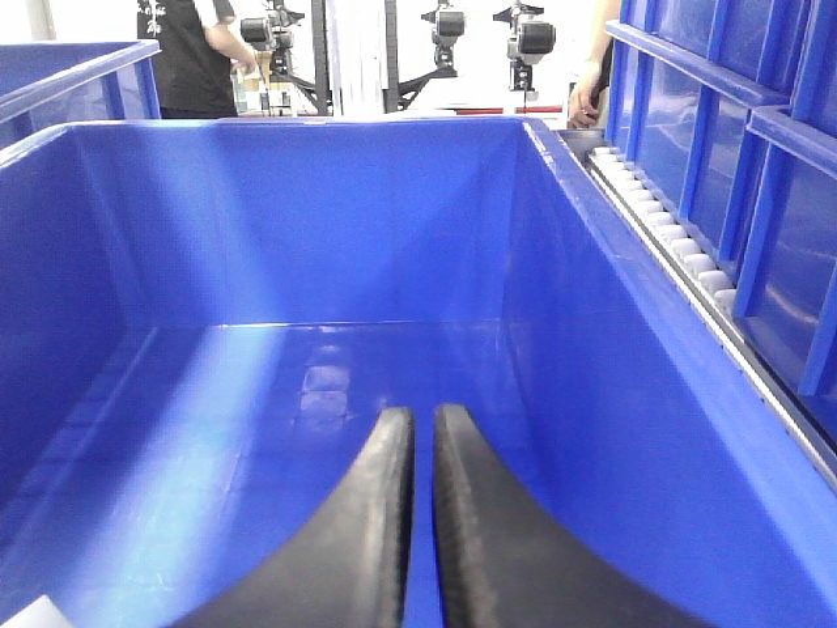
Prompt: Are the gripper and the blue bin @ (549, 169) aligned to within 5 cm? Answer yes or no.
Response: No.

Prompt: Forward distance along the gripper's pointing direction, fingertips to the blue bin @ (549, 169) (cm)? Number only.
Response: 27.9

